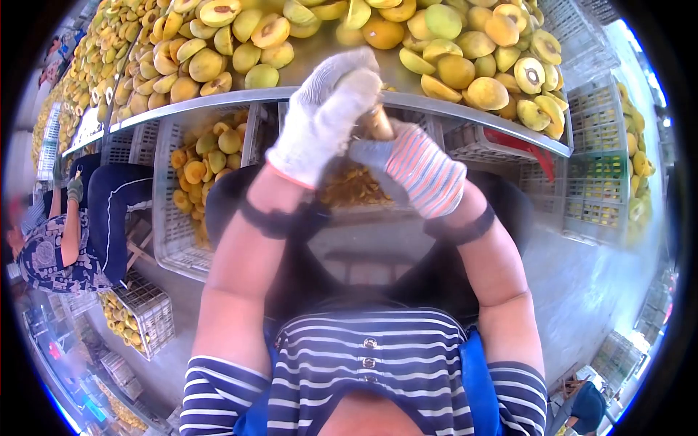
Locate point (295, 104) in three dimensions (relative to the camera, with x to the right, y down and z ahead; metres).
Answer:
(-0.045, -0.108, 0.194)

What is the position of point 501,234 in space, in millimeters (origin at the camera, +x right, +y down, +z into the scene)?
(196, 23, 223)

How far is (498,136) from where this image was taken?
1.683 feet

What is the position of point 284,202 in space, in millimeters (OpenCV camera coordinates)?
(-64, -16, 242)

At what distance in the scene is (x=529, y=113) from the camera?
239 millimetres

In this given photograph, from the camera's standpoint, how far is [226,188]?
30.7cm

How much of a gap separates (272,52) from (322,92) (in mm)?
231

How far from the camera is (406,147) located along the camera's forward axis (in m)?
0.214

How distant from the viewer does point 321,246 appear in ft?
2.472

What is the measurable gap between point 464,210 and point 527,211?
1.919 feet

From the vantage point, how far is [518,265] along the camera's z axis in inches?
8.87

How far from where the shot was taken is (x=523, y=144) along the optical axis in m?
0.446

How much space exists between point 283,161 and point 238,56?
0.906 feet

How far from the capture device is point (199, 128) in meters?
0.554

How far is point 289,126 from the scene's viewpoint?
0.202m

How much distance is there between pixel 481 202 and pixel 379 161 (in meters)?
0.126
